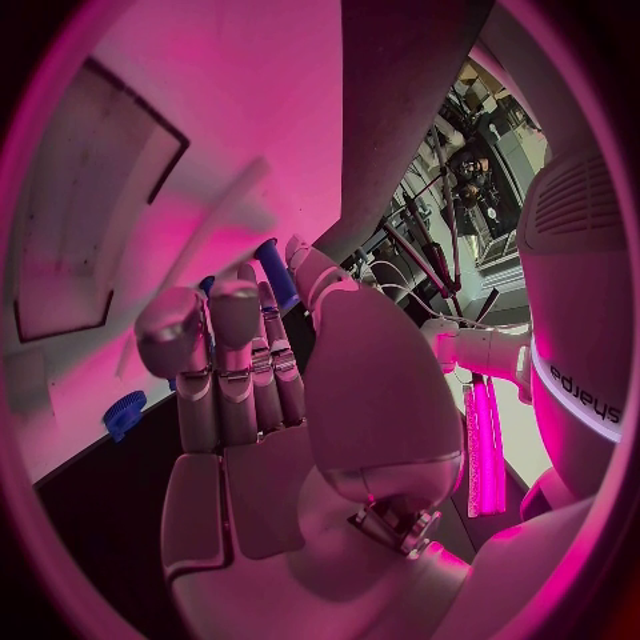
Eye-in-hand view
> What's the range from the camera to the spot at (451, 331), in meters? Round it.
0.41 m
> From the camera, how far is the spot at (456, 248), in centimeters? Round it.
50 cm
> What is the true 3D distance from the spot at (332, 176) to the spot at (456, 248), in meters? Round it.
0.63 m
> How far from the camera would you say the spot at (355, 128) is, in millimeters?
92 mm
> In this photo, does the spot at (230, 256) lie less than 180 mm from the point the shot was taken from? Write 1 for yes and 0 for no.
1
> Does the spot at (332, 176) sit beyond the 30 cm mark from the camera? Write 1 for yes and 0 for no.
0
